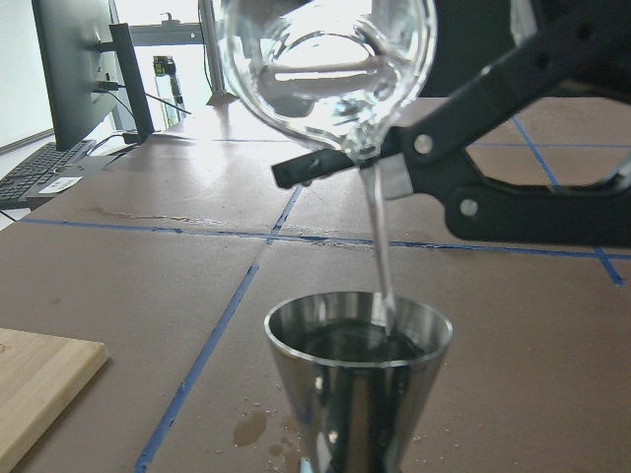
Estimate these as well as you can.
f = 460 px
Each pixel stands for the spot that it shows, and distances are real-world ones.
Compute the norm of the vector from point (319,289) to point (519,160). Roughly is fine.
51 centimetres
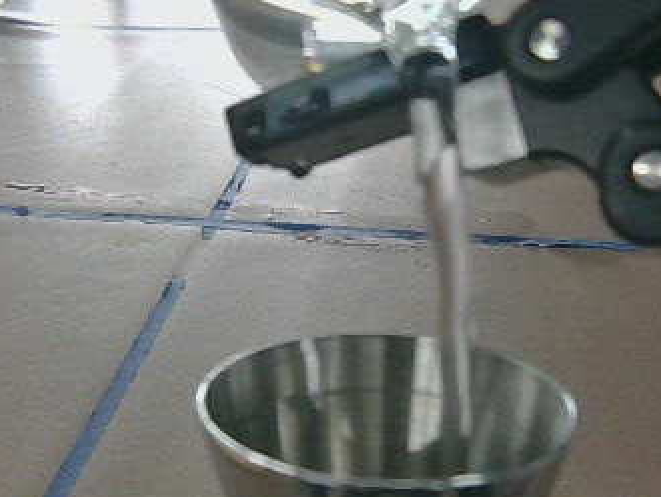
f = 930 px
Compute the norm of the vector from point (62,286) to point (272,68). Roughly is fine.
43 centimetres
